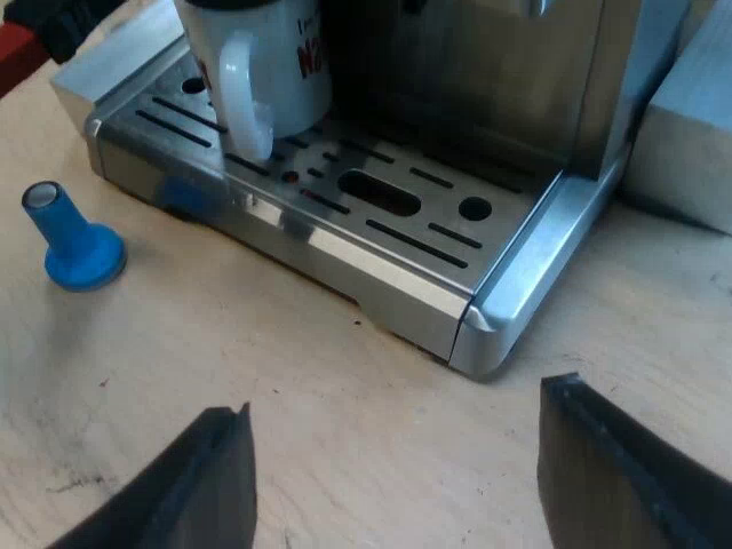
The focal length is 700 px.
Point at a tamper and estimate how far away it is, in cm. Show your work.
Location: (71, 240)
Endpoints: (21, 203), (111, 279)
Apparent span = sqrt((111 - 21)**2 + (279 - 203)**2) = 118 px
True span ~ 7.2 cm
Depth = focal length * true span / apparent span = 700 * 7.2 / 118 = 42.7 cm
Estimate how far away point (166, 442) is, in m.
0.40
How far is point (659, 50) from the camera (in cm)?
40.5
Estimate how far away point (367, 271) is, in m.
0.39
